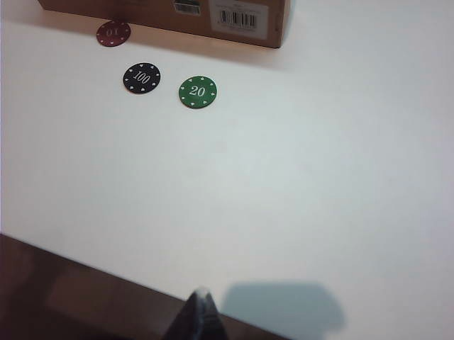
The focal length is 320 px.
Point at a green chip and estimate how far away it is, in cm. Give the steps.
Location: (198, 92)
Edges: (178, 92), (217, 92)
Size in pixels = 217 − 178 = 39 px
Physical size ≈ 4.0 cm
Distance = focal length × physical size / size in pixels = 320 × 4.0 / 39 = 32.8 cm
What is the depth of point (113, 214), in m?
0.278
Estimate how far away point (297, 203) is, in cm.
27.2
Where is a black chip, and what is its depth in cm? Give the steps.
Location: (142, 78)
Edges: (122, 82), (159, 74)
Size in pixels = √((159 − 122)² + (82 − 74)²) = 38 px
Physical size ≈ 3.9 cm
Distance = focal length × physical size / size in pixels = 320 × 3.9 / 38 = 32.8 cm
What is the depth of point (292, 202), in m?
0.272
